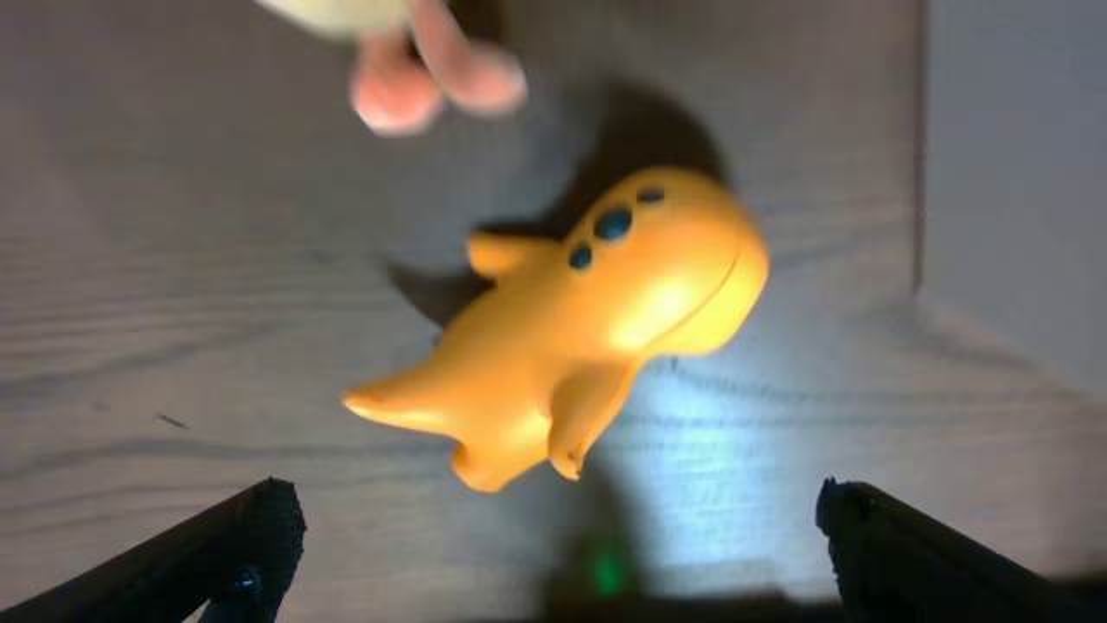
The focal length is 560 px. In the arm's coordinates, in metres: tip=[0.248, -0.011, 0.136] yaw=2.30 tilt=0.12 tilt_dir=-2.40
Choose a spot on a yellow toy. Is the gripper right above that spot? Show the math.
Yellow toy: at (625, 295)
Going straight down, the gripper lands at: (555, 320)
Offset right in the picture: about 0.022 m
Offset up in the picture: about 0.010 m
Picture right, in the arm's axes = (cos(yaw), sin(yaw)) = (cos(2.30), sin(2.30)) = (-0.666, 0.746)
Picture up, in the arm's axes = (-sin(yaw), cos(yaw)) = (-0.746, -0.666)
Move = offset right * picture right + offset up * picture up = 0.022 * (-0.666, 0.746) + 0.010 * (-0.746, -0.666) = (-0.022, 0.010) m
New position = tip + move = (0.248, -0.011) + (-0.022, 0.010) = (0.226, -0.001) m
Distance to move = sqrt((-0.022)^2 + 0.010^2) = 0.024 m
Lined up (within 0.02 m)? 0.024 >= 0.02, so no
